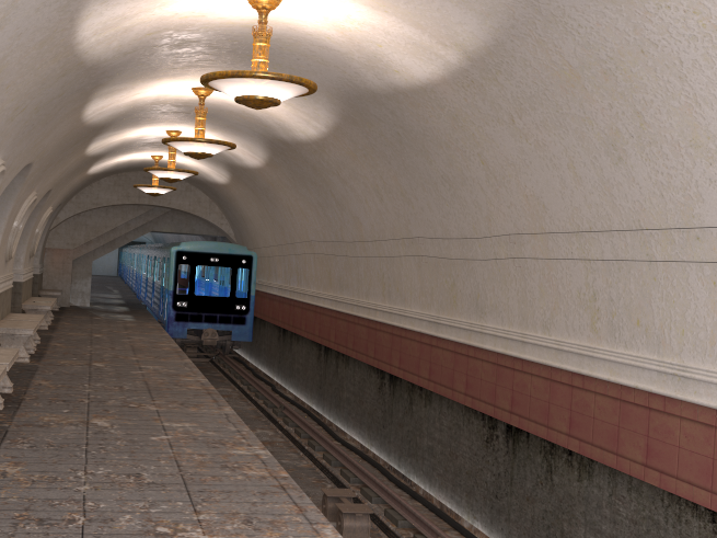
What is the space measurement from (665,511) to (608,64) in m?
3.31

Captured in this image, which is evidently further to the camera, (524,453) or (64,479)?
(524,453)

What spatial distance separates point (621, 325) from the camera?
7908 millimetres

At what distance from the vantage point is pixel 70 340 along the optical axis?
59.3 feet

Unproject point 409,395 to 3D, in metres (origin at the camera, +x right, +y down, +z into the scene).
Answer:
(0.68, 1.68, 13.12)

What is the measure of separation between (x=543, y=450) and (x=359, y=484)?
374 centimetres

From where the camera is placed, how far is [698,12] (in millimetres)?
5564

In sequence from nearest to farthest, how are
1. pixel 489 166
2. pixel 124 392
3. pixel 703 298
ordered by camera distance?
pixel 703 298
pixel 489 166
pixel 124 392

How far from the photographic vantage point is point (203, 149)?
12669 millimetres

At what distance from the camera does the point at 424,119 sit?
9988 mm

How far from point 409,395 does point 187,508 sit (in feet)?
21.8

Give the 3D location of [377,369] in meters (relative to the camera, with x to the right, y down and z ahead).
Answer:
(0.27, 1.51, 14.62)

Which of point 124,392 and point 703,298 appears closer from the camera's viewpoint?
point 703,298

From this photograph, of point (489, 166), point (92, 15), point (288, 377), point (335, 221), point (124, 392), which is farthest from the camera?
point (288, 377)

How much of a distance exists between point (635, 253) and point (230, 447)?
401cm

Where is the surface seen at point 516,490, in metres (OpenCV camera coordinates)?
(1.56, 2.20, 9.85)

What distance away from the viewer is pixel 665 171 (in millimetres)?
6855

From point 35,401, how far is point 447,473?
4.86 metres

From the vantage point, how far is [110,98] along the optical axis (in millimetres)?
12103

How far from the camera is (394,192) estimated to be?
12445 millimetres

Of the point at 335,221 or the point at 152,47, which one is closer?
the point at 152,47

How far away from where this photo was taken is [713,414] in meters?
6.79

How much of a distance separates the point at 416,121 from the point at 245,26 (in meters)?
2.06
